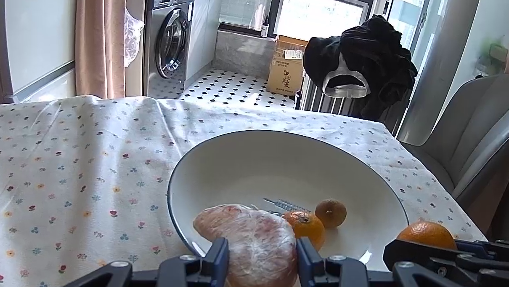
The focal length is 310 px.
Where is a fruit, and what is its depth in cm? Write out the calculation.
Pixel: (329, 211)
Opposite edges: (322, 200), (341, 224)
Size in the image = sqrt((341 - 322)^2 + (224 - 200)^2) = 31 px
Real size ≈ 2.8 cm
Distance = focal length * real size / size in the image = 310 * 2.8 / 31 = 28.0 cm
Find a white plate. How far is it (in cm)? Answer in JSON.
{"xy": [245, 167], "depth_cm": 31.2}
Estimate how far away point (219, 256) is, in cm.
11.5
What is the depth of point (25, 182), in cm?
25.2
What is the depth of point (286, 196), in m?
0.306
